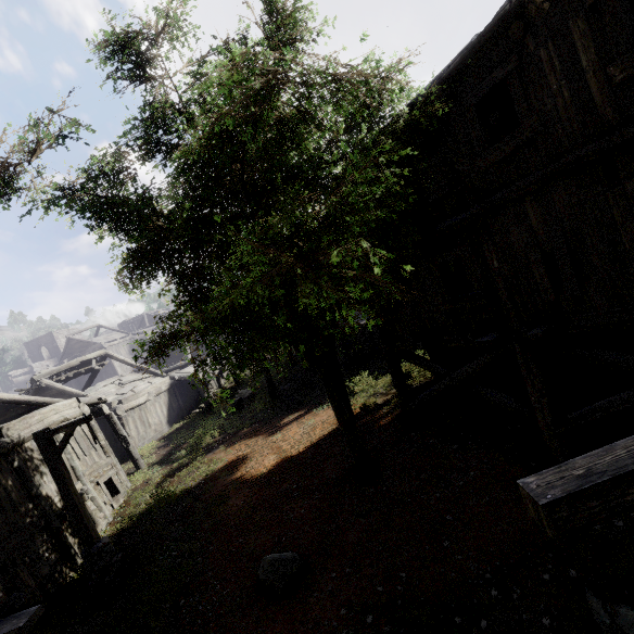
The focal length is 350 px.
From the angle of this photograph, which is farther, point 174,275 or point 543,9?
point 174,275

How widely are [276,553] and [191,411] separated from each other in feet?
60.6

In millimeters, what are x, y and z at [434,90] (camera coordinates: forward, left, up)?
(7667, -2531, 4857)

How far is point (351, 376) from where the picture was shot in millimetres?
19173

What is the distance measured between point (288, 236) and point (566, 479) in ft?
15.4

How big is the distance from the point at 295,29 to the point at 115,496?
17.9m

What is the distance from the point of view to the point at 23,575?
29.8 feet

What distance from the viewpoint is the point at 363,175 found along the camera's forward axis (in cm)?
502

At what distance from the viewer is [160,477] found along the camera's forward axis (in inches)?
609

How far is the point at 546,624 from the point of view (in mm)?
4996

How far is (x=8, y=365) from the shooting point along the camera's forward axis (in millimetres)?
57505

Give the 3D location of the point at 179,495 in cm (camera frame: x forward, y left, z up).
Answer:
(1315, 531, -691)

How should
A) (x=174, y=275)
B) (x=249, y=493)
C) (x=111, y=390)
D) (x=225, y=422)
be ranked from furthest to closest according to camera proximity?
(x=111, y=390) → (x=225, y=422) → (x=249, y=493) → (x=174, y=275)

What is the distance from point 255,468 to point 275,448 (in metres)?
1.31

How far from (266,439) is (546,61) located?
15.2 meters

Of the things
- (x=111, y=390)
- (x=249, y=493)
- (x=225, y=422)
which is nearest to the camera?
(x=249, y=493)

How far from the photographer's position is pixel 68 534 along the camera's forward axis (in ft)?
36.8

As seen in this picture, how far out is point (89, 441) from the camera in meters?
14.5

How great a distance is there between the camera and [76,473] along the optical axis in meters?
12.9

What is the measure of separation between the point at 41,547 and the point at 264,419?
991 centimetres

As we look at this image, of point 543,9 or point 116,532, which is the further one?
point 116,532

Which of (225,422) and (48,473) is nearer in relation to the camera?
(48,473)

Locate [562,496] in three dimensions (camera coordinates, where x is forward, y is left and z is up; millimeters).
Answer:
(1462, -1048, -768)
